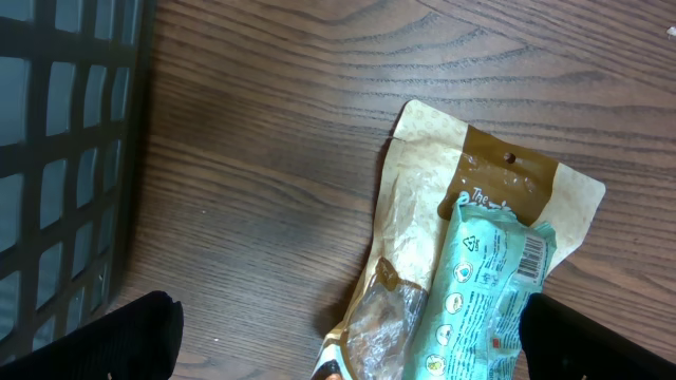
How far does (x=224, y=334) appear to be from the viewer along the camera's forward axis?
0.864 ft

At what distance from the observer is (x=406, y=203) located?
212 millimetres

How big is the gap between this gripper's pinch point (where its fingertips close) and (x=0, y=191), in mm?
111

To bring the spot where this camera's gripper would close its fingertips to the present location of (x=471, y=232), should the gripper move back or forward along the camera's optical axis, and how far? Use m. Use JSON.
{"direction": "forward", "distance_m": 0.105}

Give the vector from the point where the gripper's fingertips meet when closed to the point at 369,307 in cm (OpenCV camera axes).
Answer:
(2.0, 4.2, 12.7)

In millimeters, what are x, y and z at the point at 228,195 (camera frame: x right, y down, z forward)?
(-76, 3, 233)

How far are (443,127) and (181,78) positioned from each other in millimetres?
168

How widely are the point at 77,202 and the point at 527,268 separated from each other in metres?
0.245

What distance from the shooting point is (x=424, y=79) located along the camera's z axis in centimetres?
21.5

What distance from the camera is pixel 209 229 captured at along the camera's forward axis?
0.786 feet

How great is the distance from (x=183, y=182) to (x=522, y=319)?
21.1 cm

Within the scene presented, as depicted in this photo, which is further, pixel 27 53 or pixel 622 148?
pixel 622 148

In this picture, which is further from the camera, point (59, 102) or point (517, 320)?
point (517, 320)

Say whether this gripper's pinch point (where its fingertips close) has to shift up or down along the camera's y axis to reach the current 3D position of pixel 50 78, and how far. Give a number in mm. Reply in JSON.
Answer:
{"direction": "up", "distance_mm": 71}

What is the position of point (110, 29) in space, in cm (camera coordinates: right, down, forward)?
(-9.6, -6.8, 14.2)

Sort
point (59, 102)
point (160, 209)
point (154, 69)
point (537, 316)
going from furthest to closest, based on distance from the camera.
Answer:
1. point (160, 209)
2. point (154, 69)
3. point (59, 102)
4. point (537, 316)

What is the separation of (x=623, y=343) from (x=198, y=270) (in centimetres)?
24.3

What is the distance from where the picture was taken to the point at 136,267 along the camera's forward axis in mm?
247

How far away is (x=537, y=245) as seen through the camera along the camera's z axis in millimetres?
214

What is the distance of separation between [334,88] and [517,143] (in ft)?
0.414

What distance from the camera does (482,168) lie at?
8.48 inches

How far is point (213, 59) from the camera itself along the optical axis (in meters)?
0.210

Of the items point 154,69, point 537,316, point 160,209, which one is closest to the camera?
point 537,316

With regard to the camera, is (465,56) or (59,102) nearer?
(59,102)

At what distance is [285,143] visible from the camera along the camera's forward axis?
0.736 feet

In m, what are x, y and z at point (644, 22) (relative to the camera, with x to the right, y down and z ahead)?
(0.187, -0.103, 0.209)

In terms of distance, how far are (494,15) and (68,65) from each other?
0.218 metres
